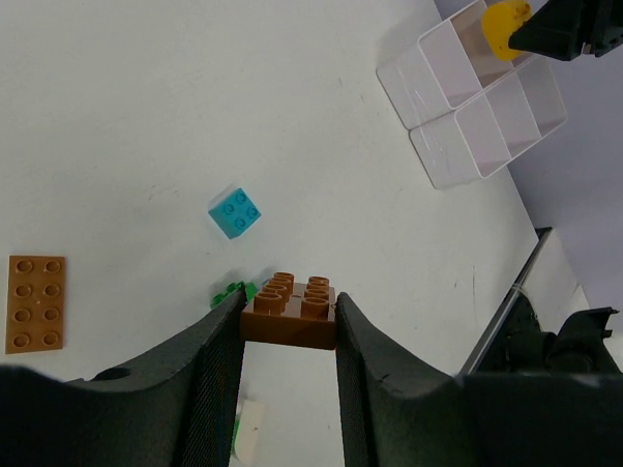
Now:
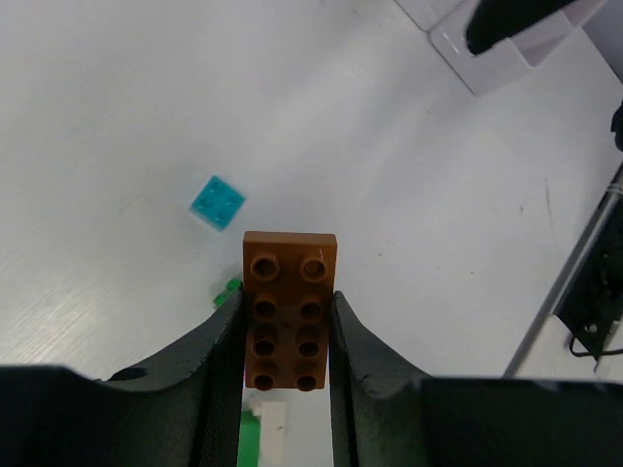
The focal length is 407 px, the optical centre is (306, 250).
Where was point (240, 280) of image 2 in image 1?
[241, 283]
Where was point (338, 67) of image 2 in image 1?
[344, 135]
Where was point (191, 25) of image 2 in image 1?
[243, 65]
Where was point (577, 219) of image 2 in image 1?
[491, 304]
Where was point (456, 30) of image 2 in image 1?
[432, 134]
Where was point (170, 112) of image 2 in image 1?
[211, 126]
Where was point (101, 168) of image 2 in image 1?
[143, 154]
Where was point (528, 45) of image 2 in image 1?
[481, 160]
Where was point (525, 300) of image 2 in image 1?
[450, 361]
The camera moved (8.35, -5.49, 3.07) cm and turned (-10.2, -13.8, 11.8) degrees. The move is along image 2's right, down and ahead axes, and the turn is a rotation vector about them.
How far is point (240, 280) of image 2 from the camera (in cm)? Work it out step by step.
Match in image 1: (241, 283)
Lens distortion: small
Corrected for the turn = (241, 283) rotated by (10.2, 13.8, -11.8) degrees = (340, 213)
Disparity in x = 340 − 240 = 100 px
Pixels from centre = 340 − 306 = 34 px
Depth = (focal length × move right − pixels from centre × move ahead) ÷ disparity = (407 × 8.35 − 34 × 3.07) ÷ 100 = (3398.45 − 104.38) ÷ 100 = 3294.07 ÷ 100 = 32.9 cm
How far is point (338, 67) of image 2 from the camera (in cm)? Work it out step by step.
Match in image 1: (344, 135)
Lens distortion: small
Corrected for the turn = (344, 135) rotated by (10.2, 13.8, -11.8) degrees = (417, 27)
Disparity in x = 417 − 338 = 79 px
Pixels from centre = 417 − 306 = 111 px
Depth = (focal length × move right − pixels from centre × move ahead) ÷ disparity = (407 × 8.35 − 111 × 3.07) ÷ 79 = (3398.45 − 340.77) ÷ 79 = 3057.68 ÷ 79 = 38.7 cm
